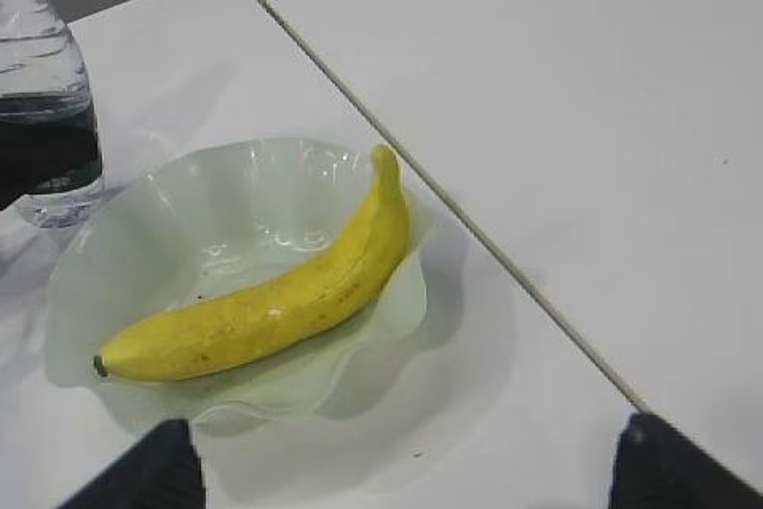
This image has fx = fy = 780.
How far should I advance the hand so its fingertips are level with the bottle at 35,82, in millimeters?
Looking down the gripper's axis, the fingertips are behind the bottle at 35,82 by 379 mm.
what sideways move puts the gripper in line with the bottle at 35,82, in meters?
The left/right displacement of the bottle at 35,82 relative to the tool tip is 0.209 m left.
